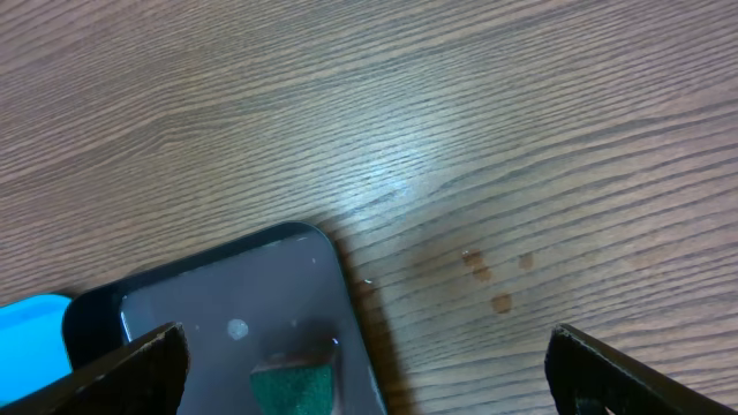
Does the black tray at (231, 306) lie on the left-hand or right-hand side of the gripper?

left

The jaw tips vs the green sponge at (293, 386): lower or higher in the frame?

higher

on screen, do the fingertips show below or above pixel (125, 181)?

below

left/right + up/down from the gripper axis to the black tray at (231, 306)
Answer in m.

left 0.094 metres; down 0.100 metres

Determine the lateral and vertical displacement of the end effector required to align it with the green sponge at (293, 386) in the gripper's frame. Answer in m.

left 0.045 metres; down 0.125 metres

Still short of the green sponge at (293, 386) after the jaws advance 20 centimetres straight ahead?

nope

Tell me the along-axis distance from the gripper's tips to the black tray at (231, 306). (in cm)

approximately 13.5 centimetres

